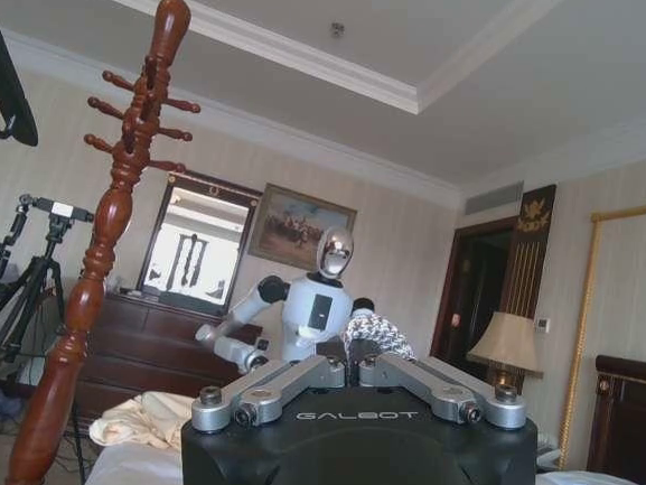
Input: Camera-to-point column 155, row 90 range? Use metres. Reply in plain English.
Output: Measured from the camera, point column 155, row 90 is 1.14 m away.
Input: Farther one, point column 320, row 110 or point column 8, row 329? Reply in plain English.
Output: Of point column 320, row 110 and point column 8, row 329, the one with the larger depth is point column 320, row 110.
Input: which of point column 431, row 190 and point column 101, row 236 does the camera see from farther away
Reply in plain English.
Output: Of point column 431, row 190 and point column 101, row 236, the one sitting further away is point column 431, row 190.
